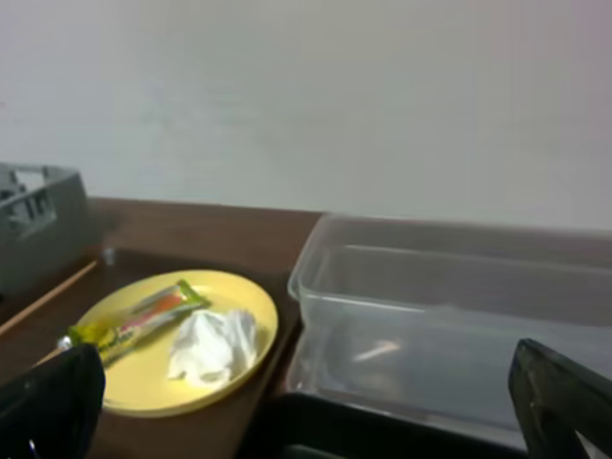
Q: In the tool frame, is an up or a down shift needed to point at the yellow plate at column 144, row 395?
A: Down
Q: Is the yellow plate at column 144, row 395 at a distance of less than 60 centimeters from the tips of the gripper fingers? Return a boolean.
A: True
